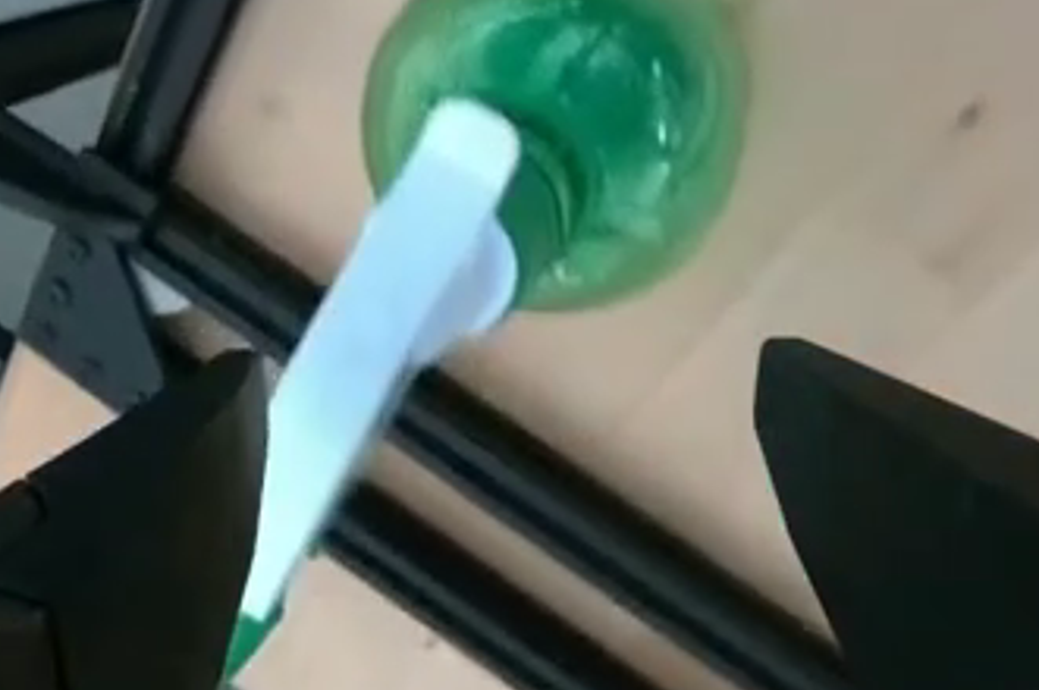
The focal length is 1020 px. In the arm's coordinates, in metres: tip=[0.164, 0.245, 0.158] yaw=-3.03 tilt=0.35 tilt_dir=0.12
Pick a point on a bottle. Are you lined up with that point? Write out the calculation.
Bottle: pixel (576, 127)
Going straight down, the gripper lands at: (646, 120)
Gap right in the picture ≈ -0.012 m
Gap up in the picture ≈ 0.000 m
Picture right, in the arm's axes = (cos(yaw), sin(yaw)) = (cos(-3.03), sin(-3.03)) = (-0.994, -0.111)
Picture up, in the arm's axes = (-sin(yaw), cos(yaw)) = (0.111, -0.994)
Move = gap right × picture right + gap up × picture up = -0.012 × (-0.994, -0.111) + 0.000 × (0.111, -0.994) = (0.012, 0.001) m
Goal = tip + move = (0.164, 0.245) + (0.012, 0.001) = (0.176, 0.246) m
Distance to move = √(0.012² + 0.001²) = 0.012 m
Lined up (within 0.02 m)? 0.012 < 0.02, so yes
